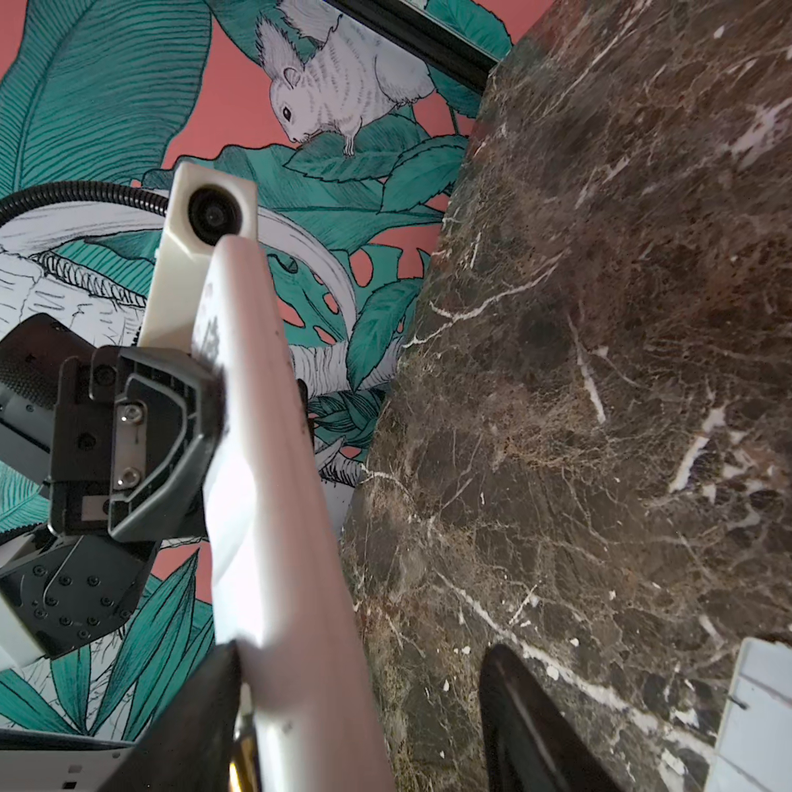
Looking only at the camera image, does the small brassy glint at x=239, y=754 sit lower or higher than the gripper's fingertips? Lower.
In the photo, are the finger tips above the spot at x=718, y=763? Yes.
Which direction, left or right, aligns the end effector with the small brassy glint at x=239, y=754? Left.
